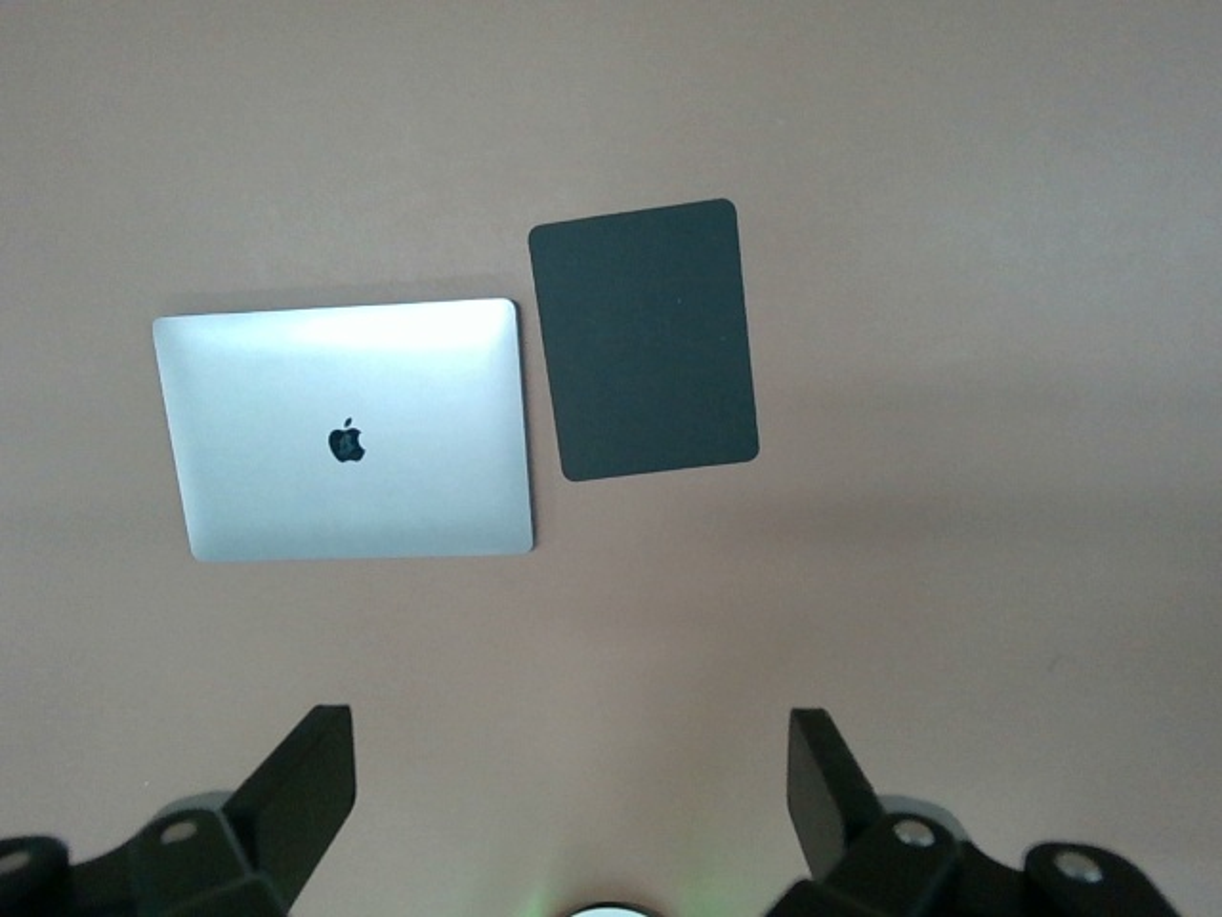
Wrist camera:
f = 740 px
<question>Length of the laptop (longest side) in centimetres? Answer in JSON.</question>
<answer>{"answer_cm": 30.5}</answer>
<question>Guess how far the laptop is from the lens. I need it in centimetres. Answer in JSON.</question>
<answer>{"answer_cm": 61.7}</answer>
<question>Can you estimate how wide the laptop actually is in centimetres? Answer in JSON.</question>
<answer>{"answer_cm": 21.1}</answer>
